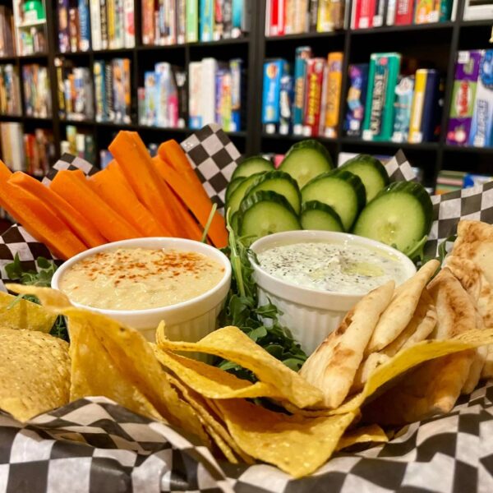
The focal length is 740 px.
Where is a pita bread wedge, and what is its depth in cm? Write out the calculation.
Position in the image: (346, 347)
Edge pixels: (321, 389), (390, 281)
Size in pixels = √((390 - 321)² + (389 - 281)²) = 128 px
Physical size ≈ 5.5 cm
Depth = focal length × physical size / size in pixels = 740 × 5.5 / 128 = 31.8 cm
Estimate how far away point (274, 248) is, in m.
0.437
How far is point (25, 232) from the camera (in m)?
0.438
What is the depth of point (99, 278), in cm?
38.7
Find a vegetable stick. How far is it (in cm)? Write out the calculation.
Position in the image: (145, 179)
Edge pixels: (118, 132), (177, 235)
Size in pixels = √((177 - 118)² + (235 - 132)²) = 119 px
Physical size ≈ 7.5 cm
Depth = focal length × physical size / size in pixels = 740 × 7.5 / 119 = 46.6 cm
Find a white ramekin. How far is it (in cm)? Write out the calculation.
Position in the image: (172, 315)
Edge pixels: (57, 269), (222, 306)
Size in pixels = √((222 - 57)² + (306 - 269)²) = 169 px
Physical size ≈ 8.4 cm
Depth = focal length × physical size / size in pixels = 740 × 8.4 / 169 = 36.8 cm
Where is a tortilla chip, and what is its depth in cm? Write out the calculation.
Position in the image: (251, 361)
Edge pixels: (158, 332), (322, 396)
Size in pixels = √((322 - 158)² + (396 - 332)²) = 176 px
Physical size ≈ 7.1 cm
Depth = focal length × physical size / size in pixels = 740 × 7.1 / 176 = 29.9 cm
